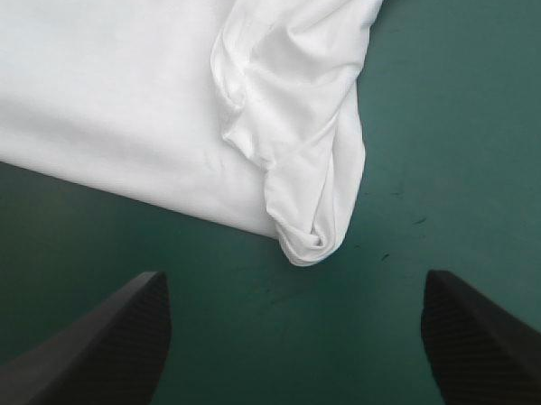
| sideways move to the T-shirt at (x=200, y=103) | 2.4 in to the left. |
| end effector tip to the sleeve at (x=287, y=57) distance | 7.4 in. |
| forward reach from the jaw tips to the T-shirt | 7.5 in. |
| EE-frame vertical error the T-shirt | 0.8 in up. |
